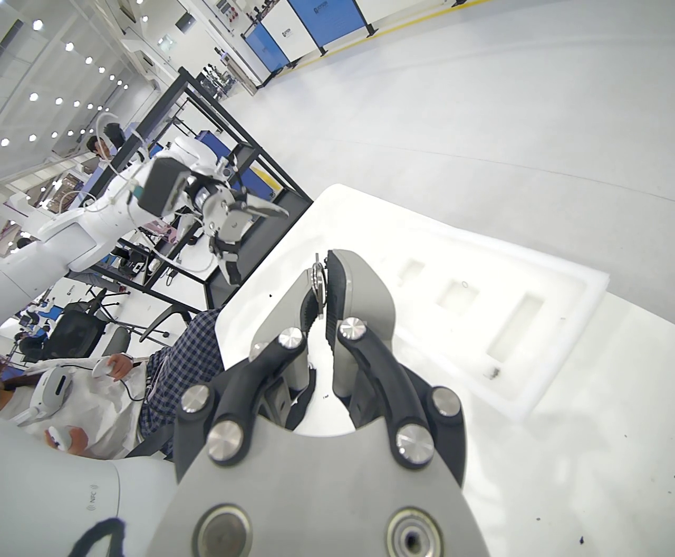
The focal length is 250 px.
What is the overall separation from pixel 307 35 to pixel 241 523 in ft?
16.52

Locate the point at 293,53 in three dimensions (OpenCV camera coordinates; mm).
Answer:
(-555, -3605, 4043)

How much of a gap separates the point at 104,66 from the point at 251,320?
22.764 ft

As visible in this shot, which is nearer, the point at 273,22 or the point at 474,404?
the point at 474,404

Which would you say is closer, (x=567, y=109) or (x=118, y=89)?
(x=567, y=109)

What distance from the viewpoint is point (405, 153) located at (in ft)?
5.20

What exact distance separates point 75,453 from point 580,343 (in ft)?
3.79

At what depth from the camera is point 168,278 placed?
3128 mm

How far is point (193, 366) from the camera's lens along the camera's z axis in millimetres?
770

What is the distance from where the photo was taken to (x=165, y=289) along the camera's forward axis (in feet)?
9.82

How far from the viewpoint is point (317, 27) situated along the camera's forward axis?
3303 mm

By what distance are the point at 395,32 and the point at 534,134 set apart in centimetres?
255.4

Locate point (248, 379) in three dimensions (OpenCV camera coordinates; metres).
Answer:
(-0.023, 0.032, 0.074)

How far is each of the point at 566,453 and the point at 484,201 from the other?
109.8 cm

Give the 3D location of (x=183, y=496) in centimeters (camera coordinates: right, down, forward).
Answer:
(-3.0, 4.8, 5.0)

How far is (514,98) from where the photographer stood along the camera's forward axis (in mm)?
1269

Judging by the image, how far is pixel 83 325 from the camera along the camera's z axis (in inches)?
81.00

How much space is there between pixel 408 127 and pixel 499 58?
70.4 centimetres

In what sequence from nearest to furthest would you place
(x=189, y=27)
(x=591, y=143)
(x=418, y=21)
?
(x=591, y=143), (x=418, y=21), (x=189, y=27)

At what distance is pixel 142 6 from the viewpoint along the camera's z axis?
4.00 metres

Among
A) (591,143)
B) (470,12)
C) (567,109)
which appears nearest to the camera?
(591,143)

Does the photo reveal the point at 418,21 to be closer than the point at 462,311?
No

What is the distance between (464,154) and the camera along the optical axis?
4.258 ft
